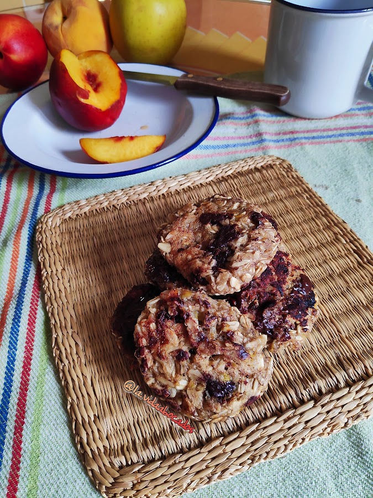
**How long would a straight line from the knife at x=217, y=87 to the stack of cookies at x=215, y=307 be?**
23.6 cm

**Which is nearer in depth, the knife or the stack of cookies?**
the stack of cookies

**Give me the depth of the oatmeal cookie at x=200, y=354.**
32.8 cm

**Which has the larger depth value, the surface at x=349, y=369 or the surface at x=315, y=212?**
the surface at x=315, y=212

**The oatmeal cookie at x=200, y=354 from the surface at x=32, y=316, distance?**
12.9 cm

